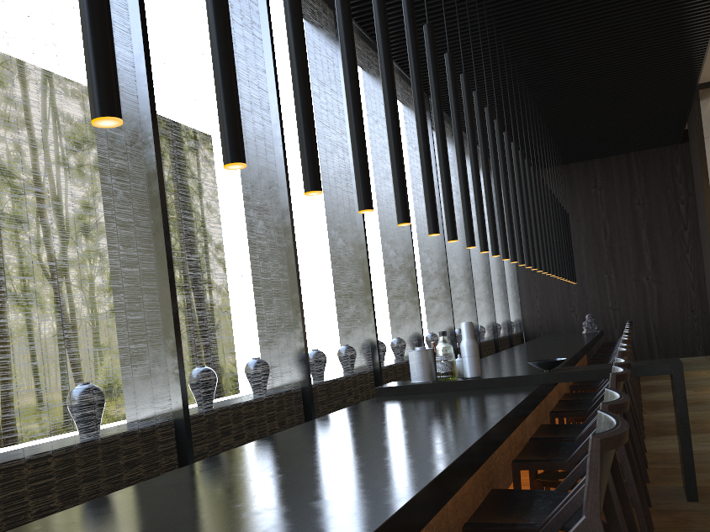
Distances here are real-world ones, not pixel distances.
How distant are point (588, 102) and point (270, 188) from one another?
6.81 metres

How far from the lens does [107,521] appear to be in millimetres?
1854

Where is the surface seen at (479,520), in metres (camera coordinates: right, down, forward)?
(0.40, 0.81, 2.30)

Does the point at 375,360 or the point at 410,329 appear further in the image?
the point at 410,329

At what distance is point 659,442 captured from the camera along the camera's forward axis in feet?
19.0

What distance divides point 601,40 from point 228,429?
20.6 feet

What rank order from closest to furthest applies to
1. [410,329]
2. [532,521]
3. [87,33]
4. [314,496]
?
[87,33] → [314,496] → [532,521] → [410,329]

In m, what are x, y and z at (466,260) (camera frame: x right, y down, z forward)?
(1.59, -0.07, 10.70)

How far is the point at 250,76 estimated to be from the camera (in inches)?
206

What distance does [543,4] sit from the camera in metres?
7.12

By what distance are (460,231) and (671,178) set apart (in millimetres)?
5564

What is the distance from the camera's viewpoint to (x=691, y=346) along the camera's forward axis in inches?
541

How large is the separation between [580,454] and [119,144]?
262 centimetres

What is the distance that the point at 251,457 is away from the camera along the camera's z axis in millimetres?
2675

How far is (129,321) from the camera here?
369cm

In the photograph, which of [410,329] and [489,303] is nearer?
[410,329]

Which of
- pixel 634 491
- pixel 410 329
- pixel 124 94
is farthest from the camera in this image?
pixel 410 329

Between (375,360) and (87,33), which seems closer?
(87,33)

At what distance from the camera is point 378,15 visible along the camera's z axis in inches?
137

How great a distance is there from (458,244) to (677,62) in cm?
345

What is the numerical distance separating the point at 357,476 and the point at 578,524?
68 centimetres

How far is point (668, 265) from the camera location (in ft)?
45.8

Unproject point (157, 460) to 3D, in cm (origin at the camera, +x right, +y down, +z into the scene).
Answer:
(-92, 91, 341)
